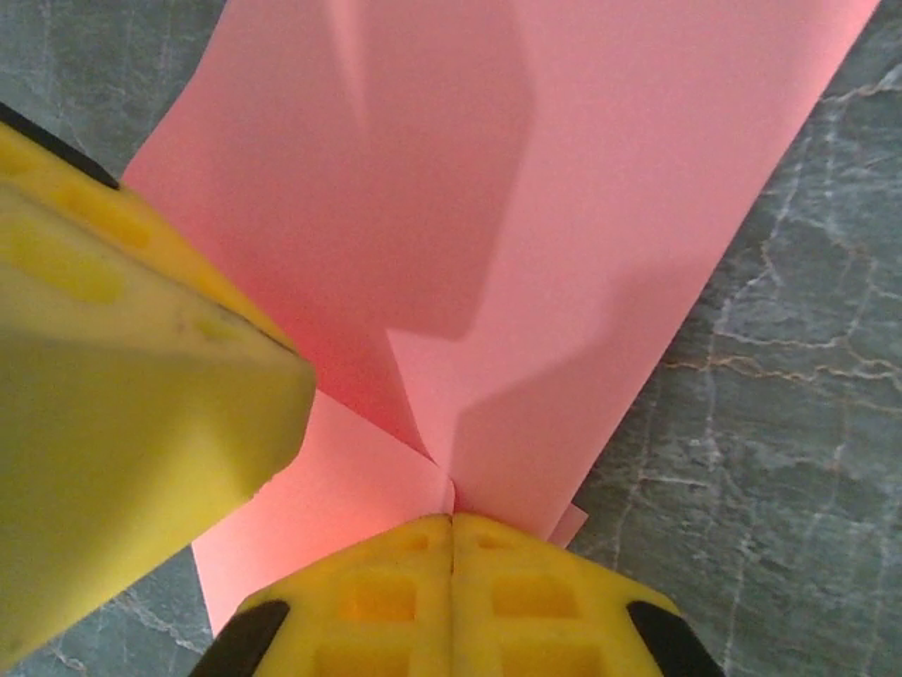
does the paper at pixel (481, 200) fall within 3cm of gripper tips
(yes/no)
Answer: no
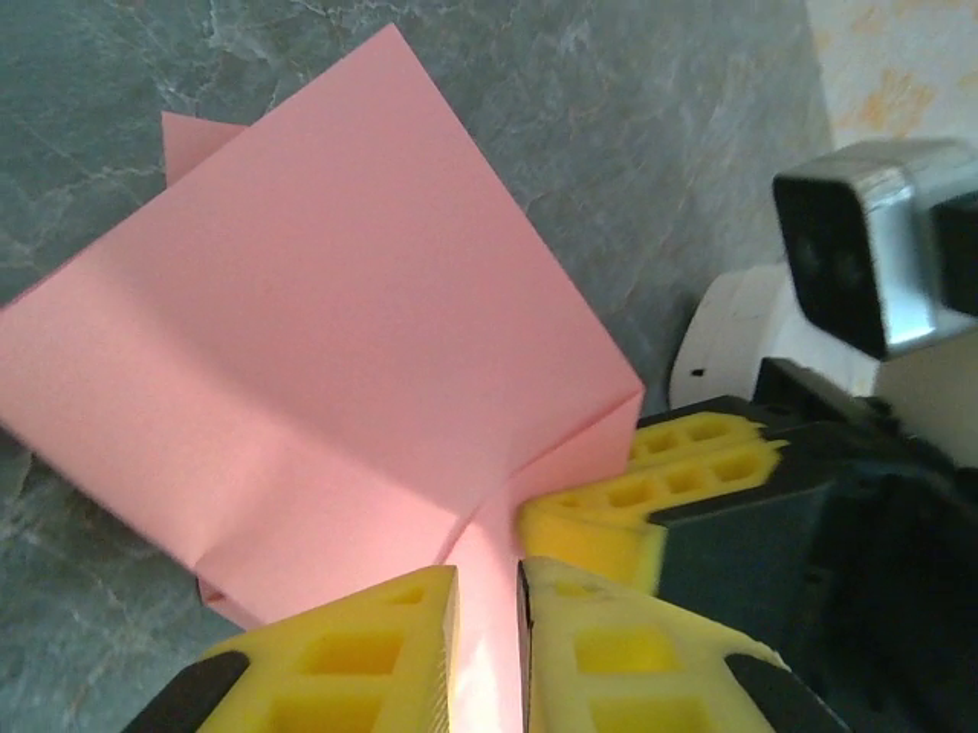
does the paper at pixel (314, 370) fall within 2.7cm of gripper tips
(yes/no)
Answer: no
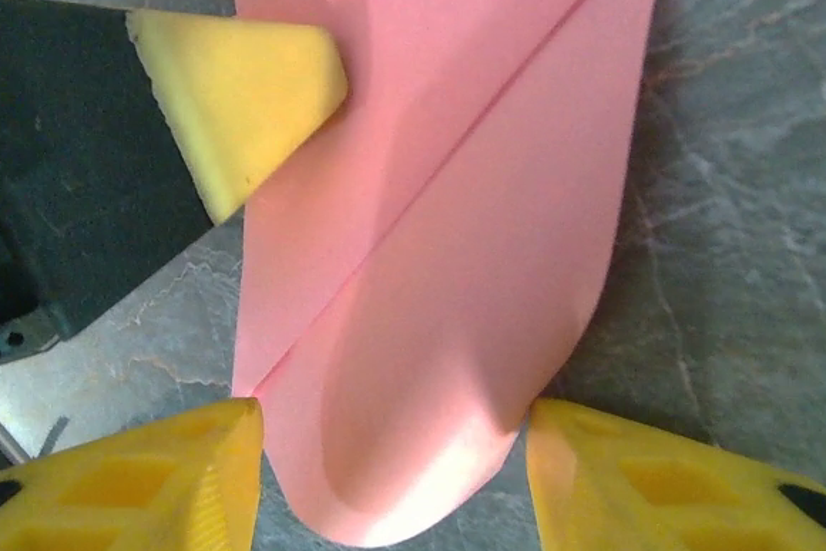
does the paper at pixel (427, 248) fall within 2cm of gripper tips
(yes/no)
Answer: no
